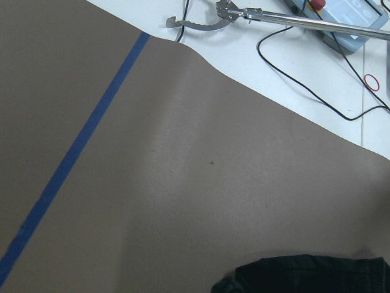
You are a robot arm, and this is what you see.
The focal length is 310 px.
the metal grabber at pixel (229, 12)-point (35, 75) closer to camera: Point (35, 75)
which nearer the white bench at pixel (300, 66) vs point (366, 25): The white bench at pixel (300, 66)
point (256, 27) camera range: 23.6 inches
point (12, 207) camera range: 9.2 inches
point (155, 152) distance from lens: 11.7 inches
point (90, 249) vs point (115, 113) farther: Point (115, 113)
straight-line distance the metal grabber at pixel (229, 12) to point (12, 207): 18.2 inches
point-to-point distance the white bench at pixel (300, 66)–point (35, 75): 18.8 inches
